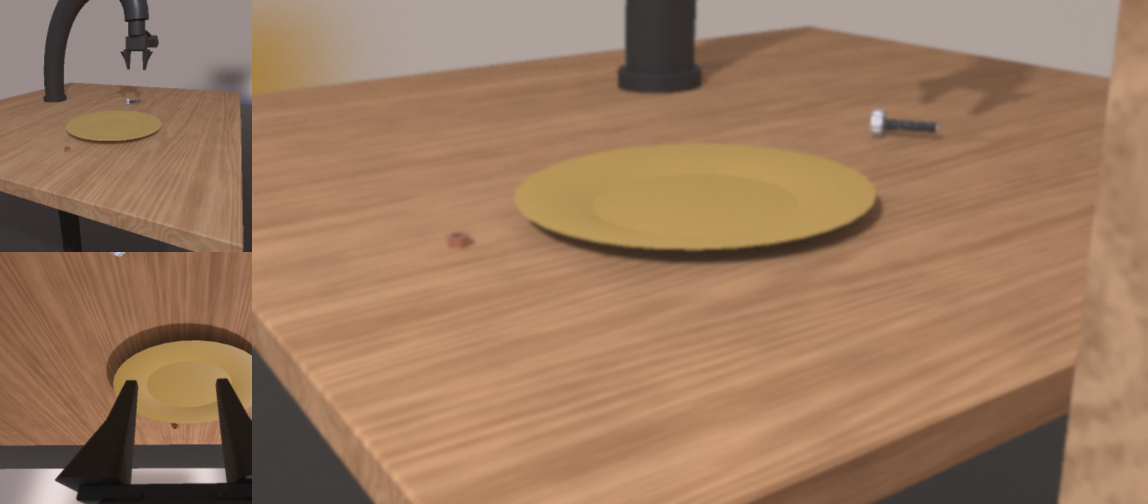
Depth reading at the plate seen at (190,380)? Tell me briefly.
342 millimetres from the camera.
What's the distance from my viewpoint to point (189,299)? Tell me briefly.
Close to 226 millimetres.
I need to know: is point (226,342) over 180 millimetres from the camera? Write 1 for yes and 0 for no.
1
